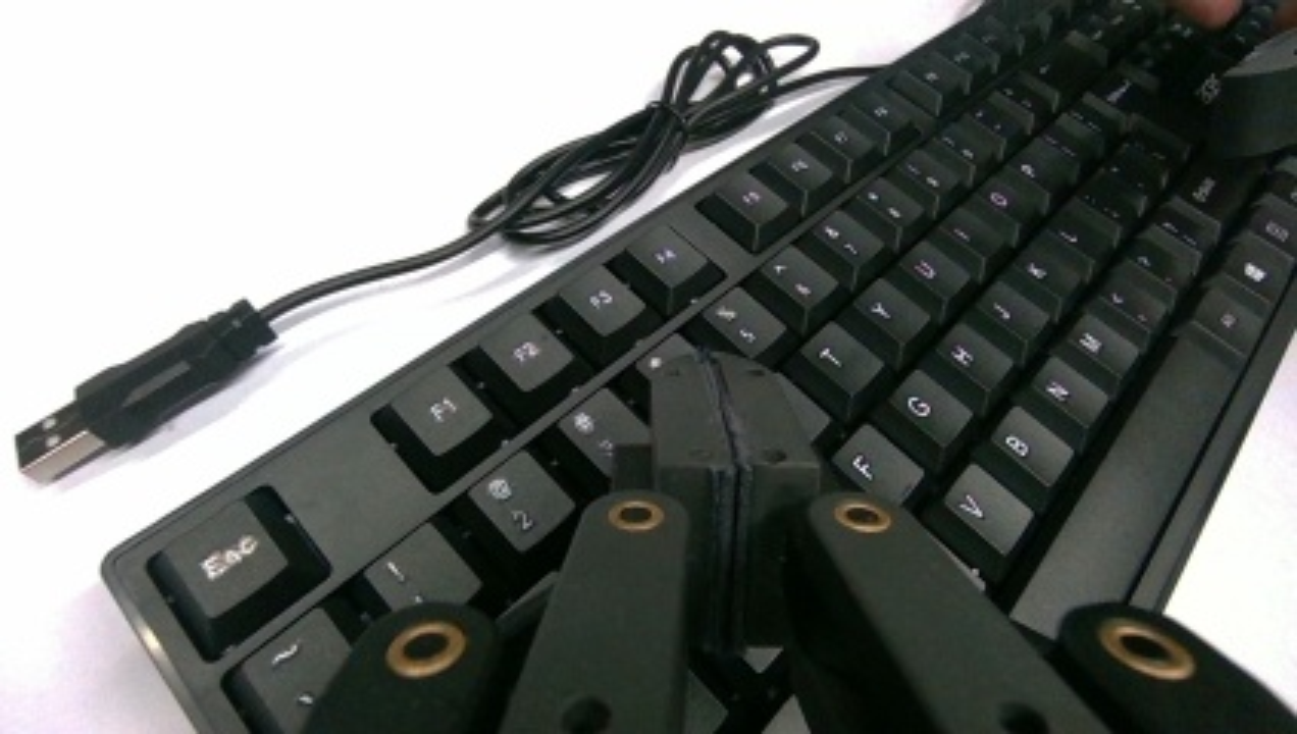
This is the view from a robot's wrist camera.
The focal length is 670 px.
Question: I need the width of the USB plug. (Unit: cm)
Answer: 1.3 centimeters

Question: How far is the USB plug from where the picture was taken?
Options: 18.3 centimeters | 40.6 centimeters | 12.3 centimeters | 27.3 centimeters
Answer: 12.3 centimeters

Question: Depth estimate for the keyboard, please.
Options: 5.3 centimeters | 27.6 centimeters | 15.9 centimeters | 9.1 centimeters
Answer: 15.9 centimeters

